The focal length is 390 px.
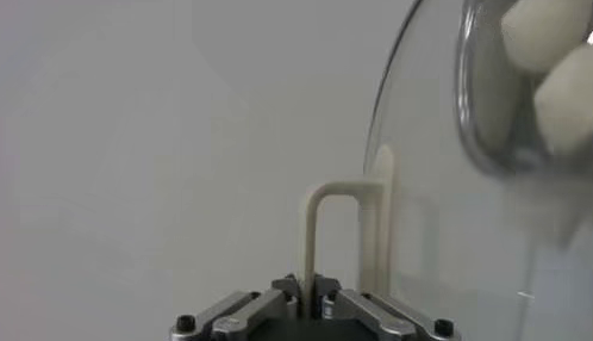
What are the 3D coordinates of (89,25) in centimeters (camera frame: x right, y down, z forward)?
(-30.4, -21.2, 57.4)

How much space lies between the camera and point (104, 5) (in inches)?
22.48

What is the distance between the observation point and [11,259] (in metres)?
0.602

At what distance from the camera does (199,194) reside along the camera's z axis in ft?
1.915

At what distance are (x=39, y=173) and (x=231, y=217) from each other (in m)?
0.306

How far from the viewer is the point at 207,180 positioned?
582 millimetres

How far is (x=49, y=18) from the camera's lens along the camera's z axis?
0.576 m

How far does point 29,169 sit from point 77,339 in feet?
0.907

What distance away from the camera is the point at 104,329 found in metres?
0.598

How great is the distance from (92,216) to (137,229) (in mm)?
74

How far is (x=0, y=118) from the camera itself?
23.21 inches

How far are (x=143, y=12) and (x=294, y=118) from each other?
0.268 metres

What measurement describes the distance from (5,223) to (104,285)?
0.185 meters

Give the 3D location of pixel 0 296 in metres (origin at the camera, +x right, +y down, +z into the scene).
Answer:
(-0.475, 0.201, 0.605)

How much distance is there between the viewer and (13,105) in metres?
0.587

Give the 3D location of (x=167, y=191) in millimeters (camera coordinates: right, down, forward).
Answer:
(-195, 32, 586)

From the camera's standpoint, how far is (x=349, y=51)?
22.26 inches

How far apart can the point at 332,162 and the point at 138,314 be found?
38.0cm
